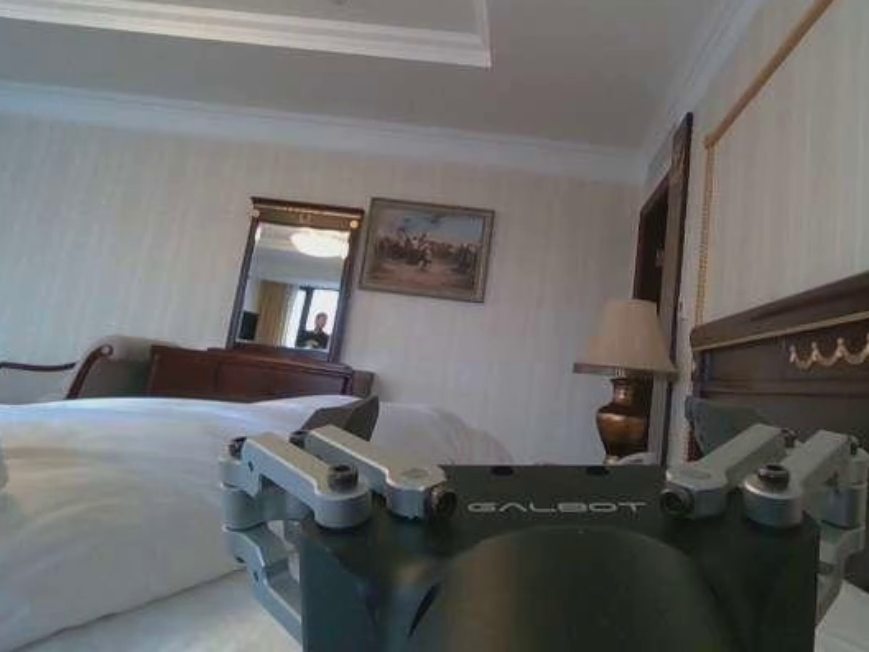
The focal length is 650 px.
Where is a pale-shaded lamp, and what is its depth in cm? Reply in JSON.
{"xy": [629, 348], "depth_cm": 257.5}
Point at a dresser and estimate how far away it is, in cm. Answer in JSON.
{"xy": [231, 376], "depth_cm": 353.3}
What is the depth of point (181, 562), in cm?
86.0
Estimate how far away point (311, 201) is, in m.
4.194
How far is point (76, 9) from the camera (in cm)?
338.1
